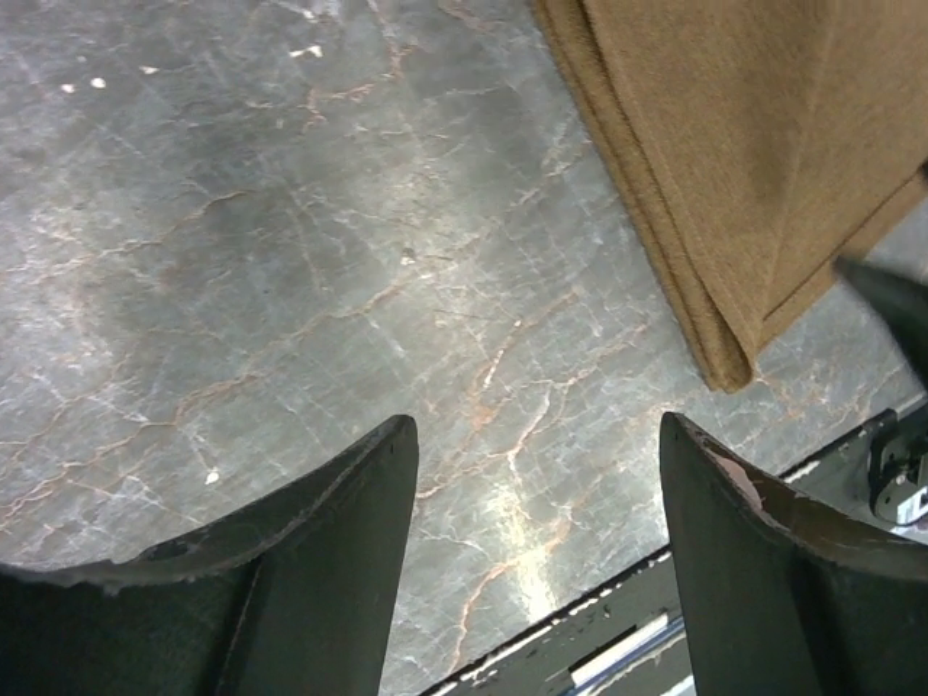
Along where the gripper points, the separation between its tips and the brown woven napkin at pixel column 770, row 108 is 0.184 m.
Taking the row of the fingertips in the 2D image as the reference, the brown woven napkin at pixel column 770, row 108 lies above it.
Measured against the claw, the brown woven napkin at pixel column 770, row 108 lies right.
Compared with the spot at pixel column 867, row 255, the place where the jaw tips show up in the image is lower.
